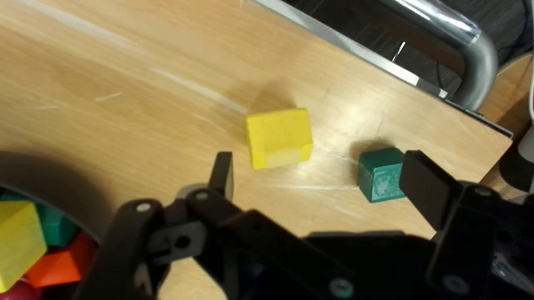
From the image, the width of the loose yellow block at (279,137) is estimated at 4.1 centimeters.
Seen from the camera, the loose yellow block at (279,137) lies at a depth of 19.4 centimeters.
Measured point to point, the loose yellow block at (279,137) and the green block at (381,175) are 9.2 centimeters apart.
